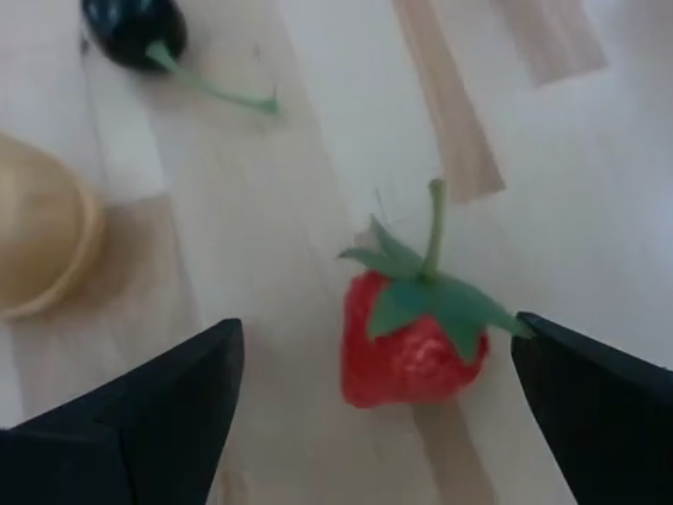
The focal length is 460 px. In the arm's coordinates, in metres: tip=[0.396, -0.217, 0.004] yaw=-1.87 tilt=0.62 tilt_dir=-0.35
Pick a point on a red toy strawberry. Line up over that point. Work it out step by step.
Red toy strawberry: at (421, 316)
Where the gripper would land: (376, 336)
Error right in the image ≈ 0.006 m
Error up in the image ≈ 0.002 m
Image right, in the arm's axes = (cos(yaw), sin(yaw)) = (cos(-1.87), sin(-1.87)) = (-0.295, -0.956)
Image up, in the arm's axes = (-sin(yaw), cos(yaw)) = (0.956, -0.295)
Move = error right × image right + error up × image up = 0.006 × (-0.295, -0.956) + 0.002 × (0.956, -0.295) = (0.000, -0.006) m
Goal = tip + move = (0.396, -0.217) + (0.000, -0.006) = (0.396, -0.223) m
Distance to move = √(0.000² + (-0.006)²) = 0.006 m
Lined up before moving (within 0.02 m)? 0.006 < 0.02, so yes
